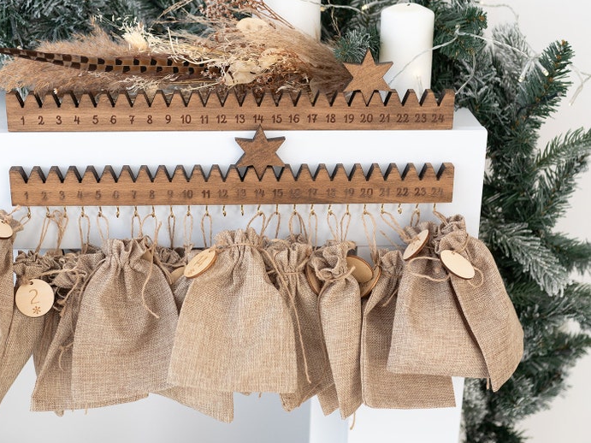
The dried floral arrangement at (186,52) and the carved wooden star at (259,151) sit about 5.1 inches from each other.
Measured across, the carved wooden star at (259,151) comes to 1.9 inches.
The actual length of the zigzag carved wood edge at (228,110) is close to 17.9 inches.
